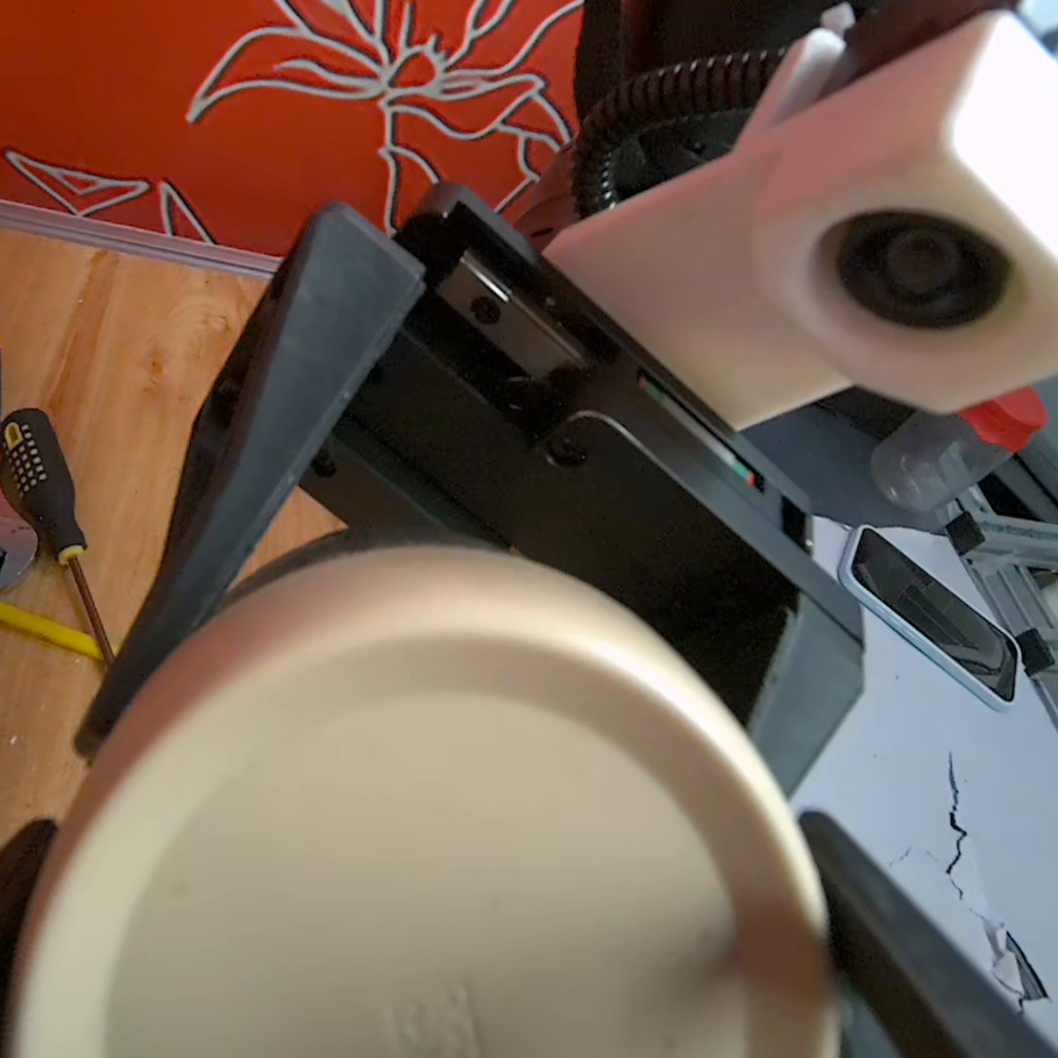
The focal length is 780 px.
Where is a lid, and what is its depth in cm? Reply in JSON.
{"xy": [430, 885], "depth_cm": 6.9}
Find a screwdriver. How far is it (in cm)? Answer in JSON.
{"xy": [34, 468], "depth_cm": 44.9}
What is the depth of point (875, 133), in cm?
8.4
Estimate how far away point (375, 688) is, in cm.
6.7
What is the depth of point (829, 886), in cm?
7.7
